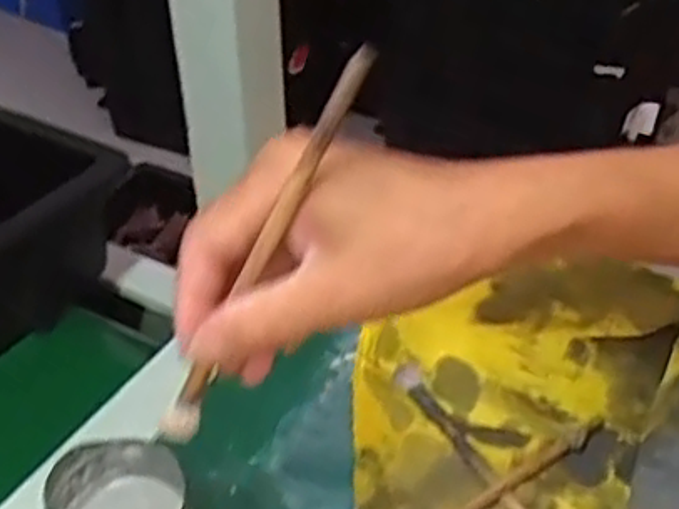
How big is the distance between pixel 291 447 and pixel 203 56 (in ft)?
0.706

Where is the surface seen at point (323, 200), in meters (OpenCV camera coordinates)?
(-0.005, -0.018, 0.312)

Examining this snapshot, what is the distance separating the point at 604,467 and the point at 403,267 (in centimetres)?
25.4

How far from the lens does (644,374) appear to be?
54.9 cm

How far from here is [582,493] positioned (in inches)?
19.15

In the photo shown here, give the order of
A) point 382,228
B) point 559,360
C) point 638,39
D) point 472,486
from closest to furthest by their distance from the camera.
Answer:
point 382,228 → point 472,486 → point 559,360 → point 638,39

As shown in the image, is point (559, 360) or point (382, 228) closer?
point (382, 228)

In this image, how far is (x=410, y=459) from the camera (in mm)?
506

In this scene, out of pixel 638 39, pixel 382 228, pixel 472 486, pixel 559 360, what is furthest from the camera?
pixel 638 39

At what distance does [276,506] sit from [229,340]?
0.608 ft

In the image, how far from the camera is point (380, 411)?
53.0cm

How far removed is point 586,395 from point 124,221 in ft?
3.008

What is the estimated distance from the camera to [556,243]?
31.9cm

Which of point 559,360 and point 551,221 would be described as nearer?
point 551,221

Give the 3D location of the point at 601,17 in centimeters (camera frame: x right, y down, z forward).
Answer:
(43.5, -39.2, 164.2)

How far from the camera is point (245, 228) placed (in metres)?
0.327

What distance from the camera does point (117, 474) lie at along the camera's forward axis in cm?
46.9

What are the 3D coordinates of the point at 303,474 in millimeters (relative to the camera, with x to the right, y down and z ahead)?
(-19, 117, 498)

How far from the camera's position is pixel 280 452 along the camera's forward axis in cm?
51.5

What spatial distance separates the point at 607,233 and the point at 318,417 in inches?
9.86

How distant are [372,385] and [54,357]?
224mm

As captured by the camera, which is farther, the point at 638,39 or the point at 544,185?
the point at 638,39

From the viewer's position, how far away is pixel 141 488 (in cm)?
46.6
